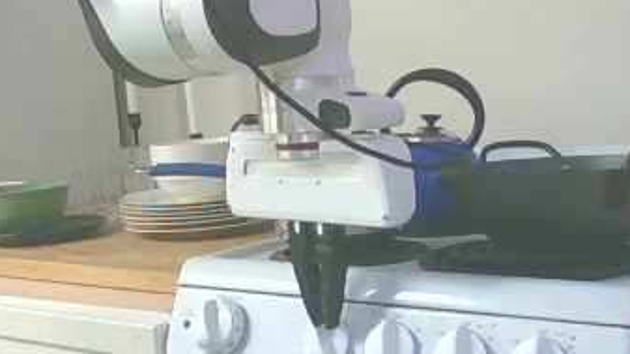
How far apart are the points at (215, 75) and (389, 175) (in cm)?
15.5
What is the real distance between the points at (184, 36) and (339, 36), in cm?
13.6
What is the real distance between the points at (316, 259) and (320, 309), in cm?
4.6
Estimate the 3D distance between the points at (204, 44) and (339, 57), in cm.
12.8
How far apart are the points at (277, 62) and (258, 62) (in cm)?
2.0
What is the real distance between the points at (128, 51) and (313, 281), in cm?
24.8
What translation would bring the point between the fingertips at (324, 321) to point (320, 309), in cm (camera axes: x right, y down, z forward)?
-0.2, -1.2, -1.5
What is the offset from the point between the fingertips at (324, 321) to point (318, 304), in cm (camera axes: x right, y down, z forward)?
-0.3, -1.7, -1.5
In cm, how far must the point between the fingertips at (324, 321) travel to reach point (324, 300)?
2.9
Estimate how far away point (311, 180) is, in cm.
63.9
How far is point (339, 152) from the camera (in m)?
0.612
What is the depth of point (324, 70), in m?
0.612
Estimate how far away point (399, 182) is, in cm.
60.0
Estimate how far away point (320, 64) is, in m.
0.610
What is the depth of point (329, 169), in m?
0.628
